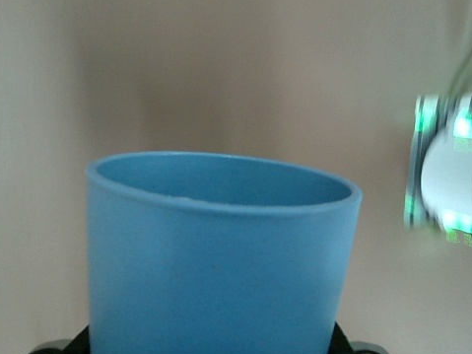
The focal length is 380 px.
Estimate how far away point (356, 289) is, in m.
0.575
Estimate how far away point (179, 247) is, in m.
0.084
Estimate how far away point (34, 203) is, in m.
0.361
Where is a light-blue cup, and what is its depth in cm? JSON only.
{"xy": [218, 252], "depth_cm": 8.4}
